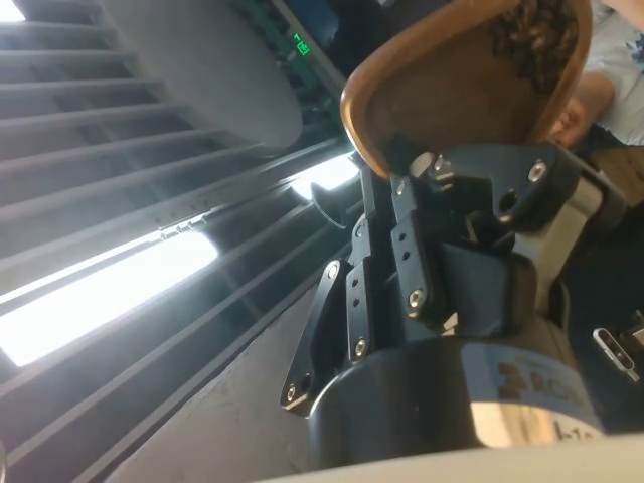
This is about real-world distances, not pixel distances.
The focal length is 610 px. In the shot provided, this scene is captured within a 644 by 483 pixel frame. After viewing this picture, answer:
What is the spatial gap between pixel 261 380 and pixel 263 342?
18.6 cm

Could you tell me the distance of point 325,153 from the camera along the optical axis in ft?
13.096

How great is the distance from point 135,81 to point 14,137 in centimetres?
75.0

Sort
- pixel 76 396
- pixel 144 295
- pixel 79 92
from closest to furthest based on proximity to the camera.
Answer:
pixel 76 396 → pixel 144 295 → pixel 79 92

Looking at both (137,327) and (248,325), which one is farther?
(248,325)

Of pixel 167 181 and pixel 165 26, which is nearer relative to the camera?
pixel 167 181

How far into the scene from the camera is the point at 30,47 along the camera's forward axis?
8.814 feet

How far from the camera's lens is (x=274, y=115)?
11.954 feet

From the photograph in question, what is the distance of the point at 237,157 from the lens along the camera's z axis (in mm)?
3277

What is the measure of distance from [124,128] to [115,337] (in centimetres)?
106.5

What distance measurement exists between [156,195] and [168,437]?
1.067m

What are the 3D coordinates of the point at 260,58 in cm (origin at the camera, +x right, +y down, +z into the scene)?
(-40.2, -121.7, 386.9)

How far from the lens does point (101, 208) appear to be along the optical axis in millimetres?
2453

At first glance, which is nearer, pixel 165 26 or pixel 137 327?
pixel 137 327

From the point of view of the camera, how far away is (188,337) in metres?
2.479

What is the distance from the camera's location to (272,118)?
141.97 inches

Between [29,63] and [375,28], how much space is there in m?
2.317

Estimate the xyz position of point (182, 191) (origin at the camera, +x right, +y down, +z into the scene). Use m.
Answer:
(-0.656, -0.280, 2.842)

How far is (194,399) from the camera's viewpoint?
233.7 centimetres

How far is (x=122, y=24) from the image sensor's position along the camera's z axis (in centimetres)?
302.2

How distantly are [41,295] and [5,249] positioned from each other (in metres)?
0.250

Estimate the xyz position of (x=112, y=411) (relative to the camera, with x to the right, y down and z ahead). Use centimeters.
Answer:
(-72.2, 54.2, 210.3)

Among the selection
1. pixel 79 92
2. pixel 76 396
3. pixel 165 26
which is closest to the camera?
pixel 76 396
